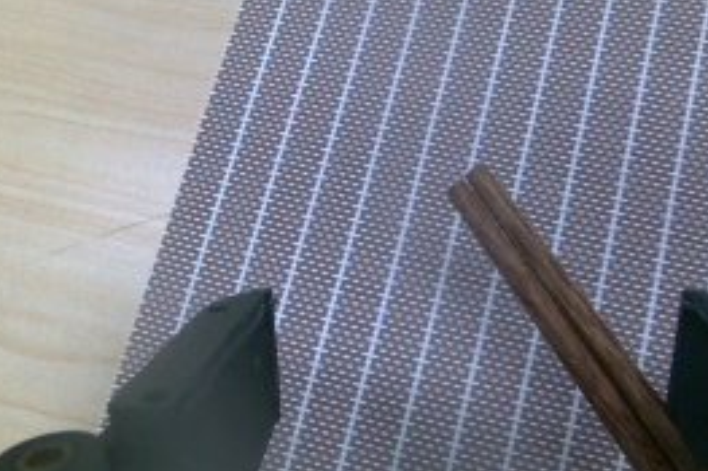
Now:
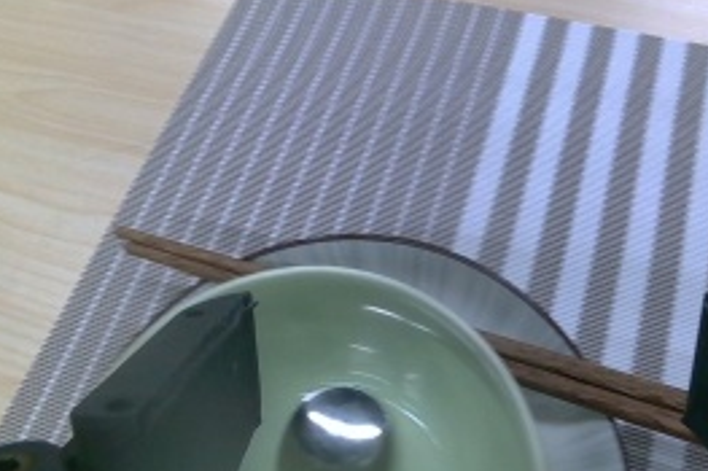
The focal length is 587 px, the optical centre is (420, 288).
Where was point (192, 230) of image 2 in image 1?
hidden
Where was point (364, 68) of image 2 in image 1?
[531, 52]
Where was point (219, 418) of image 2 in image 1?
on the gripper
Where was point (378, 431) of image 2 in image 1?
out of view
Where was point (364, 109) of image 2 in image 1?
[543, 137]
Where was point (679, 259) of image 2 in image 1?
out of view
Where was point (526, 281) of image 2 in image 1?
out of view
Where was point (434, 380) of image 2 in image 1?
out of view
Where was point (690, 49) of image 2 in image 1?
out of view
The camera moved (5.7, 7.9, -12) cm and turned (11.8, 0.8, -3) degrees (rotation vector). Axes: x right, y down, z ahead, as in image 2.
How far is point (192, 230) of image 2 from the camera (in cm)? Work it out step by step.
Match in image 1: hidden, so can't triangulate
Estimated depth ≈ 25.7 cm
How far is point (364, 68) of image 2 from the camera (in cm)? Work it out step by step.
Match in image 1: (531, 52)
Lens distortion: small
With the camera's turn undone = (531, 52) rotated by (-11.8, -0.8, 3) degrees = (525, 189)
Parallax in x = 525 − 364 = 161 px
Pixels from centre = 525 − 420 = 105 px
Depth = (focal length × move right − pixels from centre × move ahead) / parallax = (587 × 5.7 − 105 × (-12)) / 161 = (3345.9 − (-1260)) / 161 = 4605.9 / 161 = 28.6 cm
